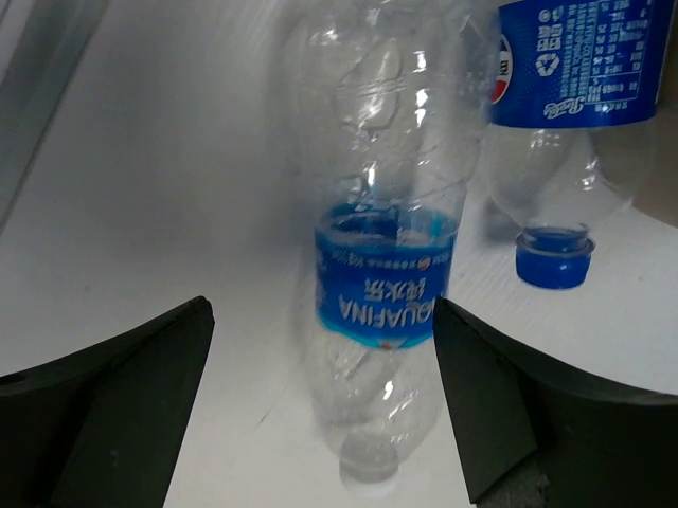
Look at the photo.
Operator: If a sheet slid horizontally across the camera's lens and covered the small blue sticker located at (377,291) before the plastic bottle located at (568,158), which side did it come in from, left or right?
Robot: Left
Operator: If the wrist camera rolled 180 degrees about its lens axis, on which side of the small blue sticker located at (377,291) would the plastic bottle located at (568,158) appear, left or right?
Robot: Left
